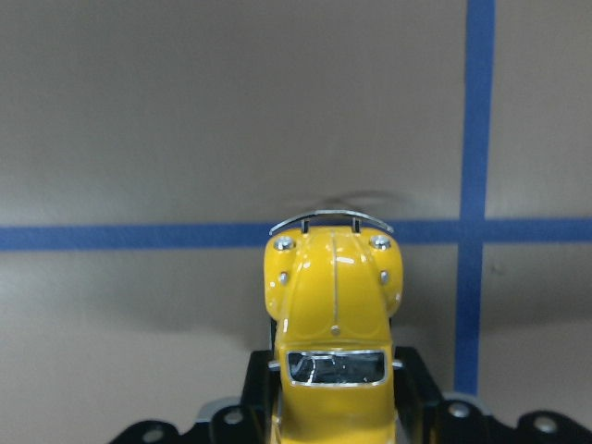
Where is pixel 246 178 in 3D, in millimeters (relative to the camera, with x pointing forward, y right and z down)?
(170, -21, -18)

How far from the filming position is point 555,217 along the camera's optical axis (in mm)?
173

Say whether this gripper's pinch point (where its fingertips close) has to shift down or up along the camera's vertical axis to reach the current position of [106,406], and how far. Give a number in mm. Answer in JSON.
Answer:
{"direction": "down", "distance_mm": 21}

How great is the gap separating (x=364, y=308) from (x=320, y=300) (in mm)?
15

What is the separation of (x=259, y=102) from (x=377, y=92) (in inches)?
1.81

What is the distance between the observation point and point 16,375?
0.594 ft

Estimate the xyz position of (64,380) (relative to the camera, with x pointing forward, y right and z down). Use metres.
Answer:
(0.182, -0.099, 0.067)

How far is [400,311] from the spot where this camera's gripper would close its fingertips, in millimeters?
41

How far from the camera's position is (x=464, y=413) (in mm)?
110

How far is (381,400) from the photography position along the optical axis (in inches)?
5.45

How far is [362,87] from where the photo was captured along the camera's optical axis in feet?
0.542

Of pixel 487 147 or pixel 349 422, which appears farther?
pixel 487 147

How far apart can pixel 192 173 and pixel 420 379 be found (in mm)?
111

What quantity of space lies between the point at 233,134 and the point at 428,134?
0.076 meters

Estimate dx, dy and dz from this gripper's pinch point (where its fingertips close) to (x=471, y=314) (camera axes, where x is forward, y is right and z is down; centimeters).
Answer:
(1.9, 6.0, -1.9)

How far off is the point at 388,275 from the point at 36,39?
0.158m

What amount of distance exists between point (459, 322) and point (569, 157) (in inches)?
3.12

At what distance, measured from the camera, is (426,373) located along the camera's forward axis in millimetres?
137

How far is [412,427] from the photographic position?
0.132 meters

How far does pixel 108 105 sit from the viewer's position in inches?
6.51

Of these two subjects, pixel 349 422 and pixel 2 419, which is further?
pixel 2 419

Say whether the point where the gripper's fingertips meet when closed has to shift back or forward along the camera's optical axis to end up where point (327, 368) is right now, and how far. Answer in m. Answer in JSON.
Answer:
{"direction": "back", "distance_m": 0.019}

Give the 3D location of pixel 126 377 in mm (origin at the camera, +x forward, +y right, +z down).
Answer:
(182, -73, 65)

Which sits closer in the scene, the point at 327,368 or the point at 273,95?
the point at 327,368

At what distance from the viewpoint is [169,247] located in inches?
6.84
